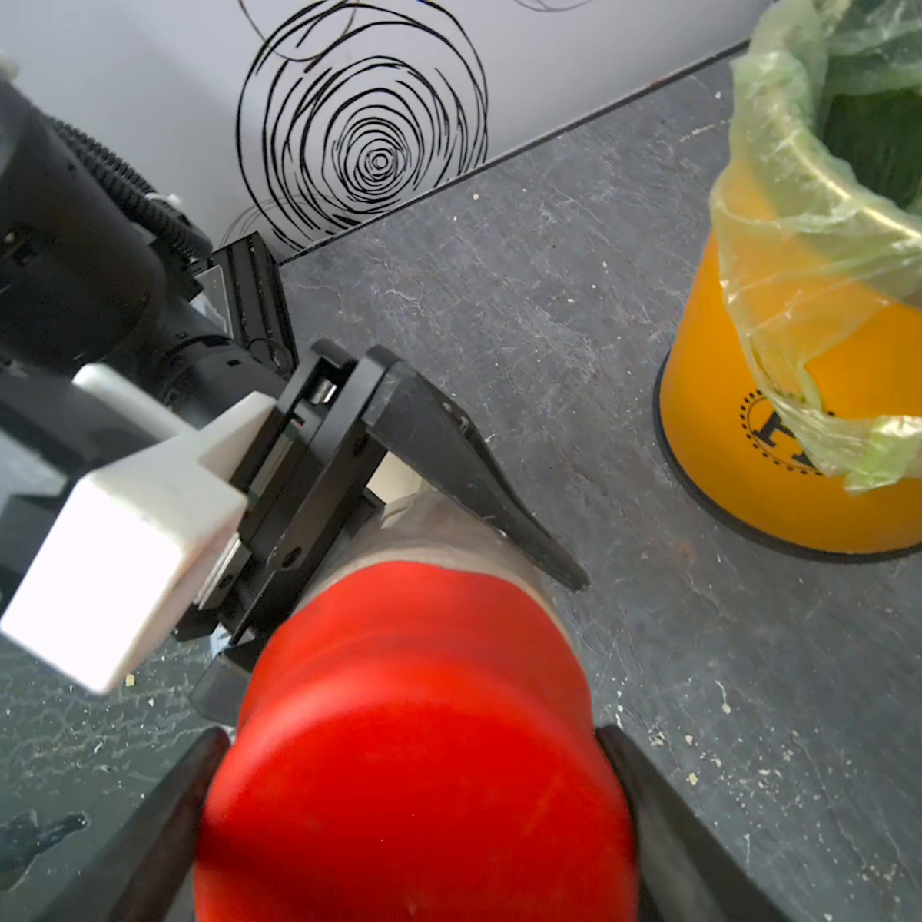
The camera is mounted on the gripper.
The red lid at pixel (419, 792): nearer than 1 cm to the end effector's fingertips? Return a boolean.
False

